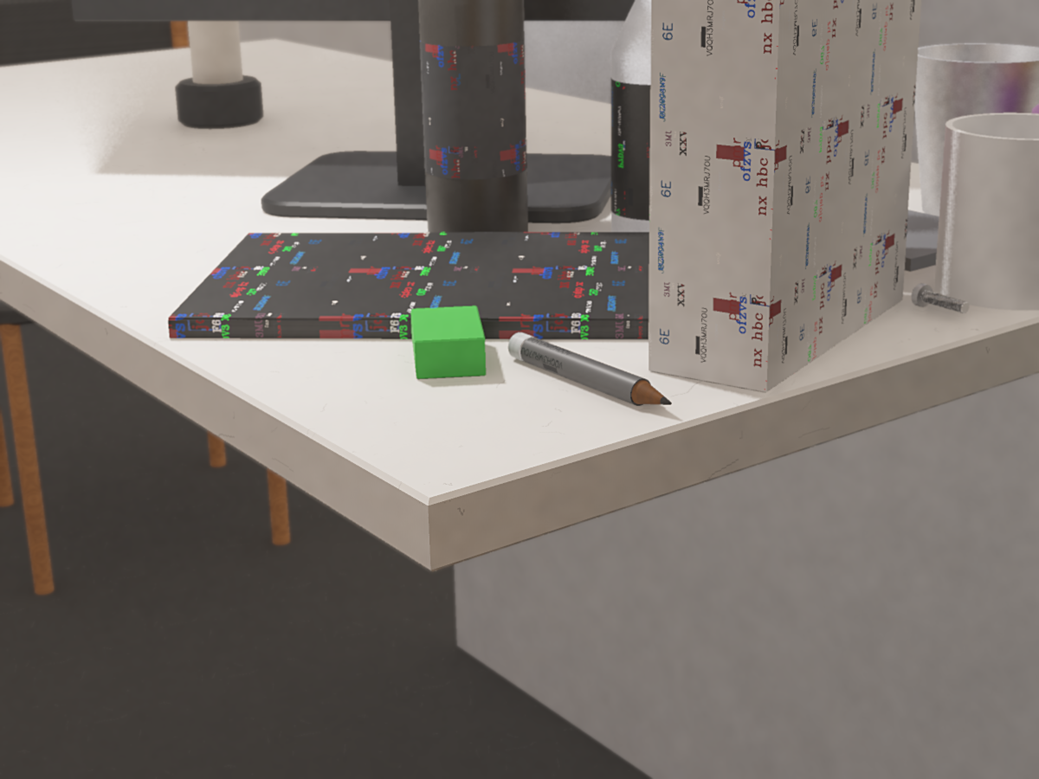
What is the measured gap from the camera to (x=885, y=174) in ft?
2.495

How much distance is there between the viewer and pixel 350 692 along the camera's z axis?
2.167m

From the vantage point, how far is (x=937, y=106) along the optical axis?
0.948 m

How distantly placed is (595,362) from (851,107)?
162 millimetres

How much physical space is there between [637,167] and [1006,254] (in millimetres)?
222

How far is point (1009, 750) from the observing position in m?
1.480

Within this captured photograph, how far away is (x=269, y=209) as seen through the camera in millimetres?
1014

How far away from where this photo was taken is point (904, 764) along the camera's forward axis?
5.237ft

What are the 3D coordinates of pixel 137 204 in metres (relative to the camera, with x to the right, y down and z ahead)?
(-0.251, -0.121, 1.054)

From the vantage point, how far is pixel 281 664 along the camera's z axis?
2.243 metres

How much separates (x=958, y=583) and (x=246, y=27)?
9.208 feet

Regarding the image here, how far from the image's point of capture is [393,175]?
1078 mm

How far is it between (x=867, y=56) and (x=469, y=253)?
25.5cm

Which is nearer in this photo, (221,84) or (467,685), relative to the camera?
(221,84)

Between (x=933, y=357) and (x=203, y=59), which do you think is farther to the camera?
(x=203, y=59)

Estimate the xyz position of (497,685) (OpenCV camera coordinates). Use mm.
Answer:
(-30, 402, 2175)

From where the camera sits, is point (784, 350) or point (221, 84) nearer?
point (784, 350)

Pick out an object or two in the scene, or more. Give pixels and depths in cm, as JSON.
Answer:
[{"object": "marker", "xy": [585, 370], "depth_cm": 69.1}, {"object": "bolt", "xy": [928, 297], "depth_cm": 79.3}]
